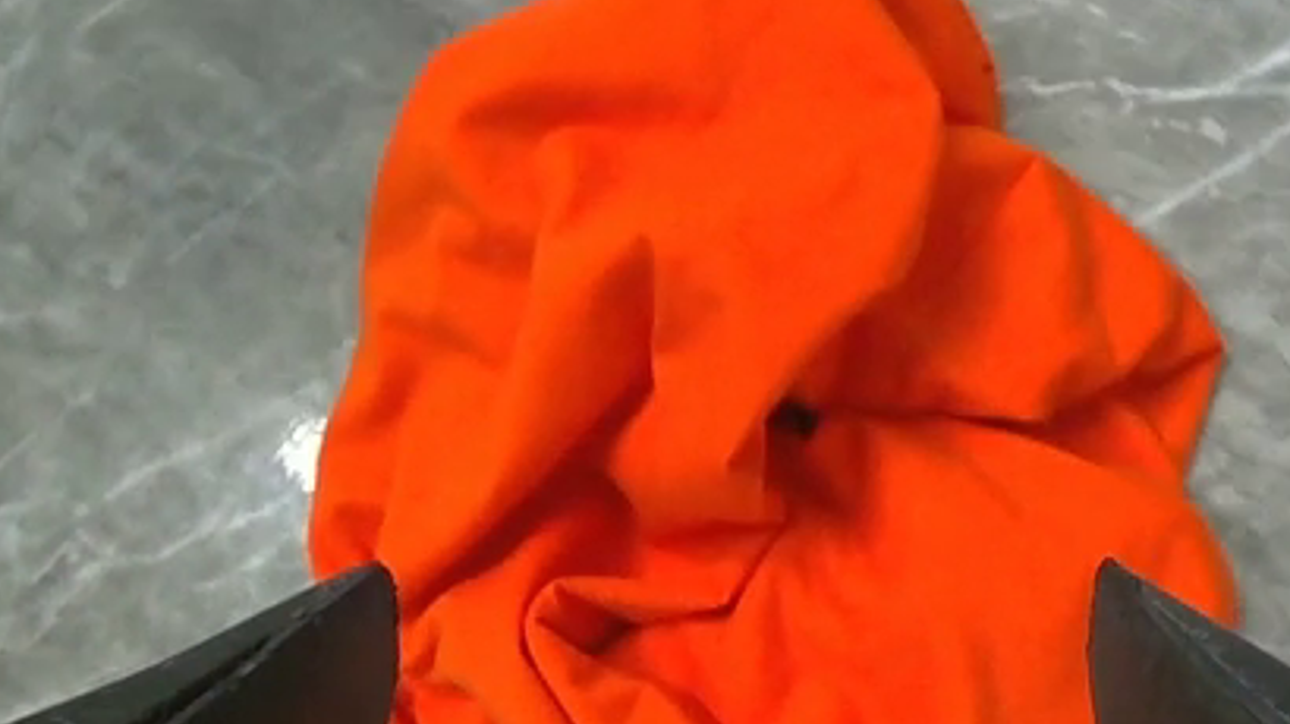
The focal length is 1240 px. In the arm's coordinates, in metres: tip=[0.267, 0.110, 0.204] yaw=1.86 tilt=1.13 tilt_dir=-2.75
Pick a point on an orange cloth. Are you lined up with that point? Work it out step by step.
Orange cloth: pixel (766, 404)
Going straight down, the gripper lands at: (895, 676)
Gap right in the image ≈ -0.022 m
Gap up in the image ≈ 0.057 m
Image right, in the arm's axes = (cos(yaw), sin(yaw)) = (cos(1.86), sin(1.86)) = (-0.285, 0.958)
Image up, in the arm's axes = (-sin(yaw), cos(yaw)) = (-0.958, -0.285)
Move = gap right × image right + gap up × image up = -0.022 × (-0.285, 0.958) + 0.057 × (-0.958, -0.285) = (-0.048, -0.037) m
Goal = tip + move = (0.267, 0.110) + (-0.048, -0.037) = (0.219, 0.073) m
Distance to move = √((-0.048)² + (-0.037)²) = 0.061 m
Lined up (within 0.02 m)? 0.061 ≥ 0.02, so no
